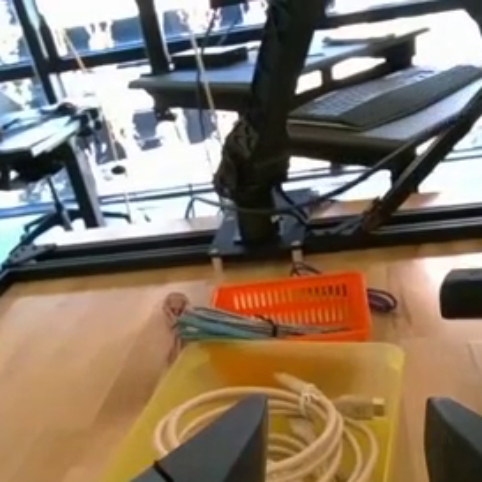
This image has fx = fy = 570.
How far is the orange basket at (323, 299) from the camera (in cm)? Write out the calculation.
Physical size ≈ 15.4 cm
Opposite edges: (214, 306), (368, 306)
Size in the image = 368 - 214 = 154 px
Depth = focal length × physical size / size in the image = 570 × 15.4 / 154 = 57.0 cm
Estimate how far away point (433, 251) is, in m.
0.725
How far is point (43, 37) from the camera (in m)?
3.293
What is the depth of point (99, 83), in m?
3.414
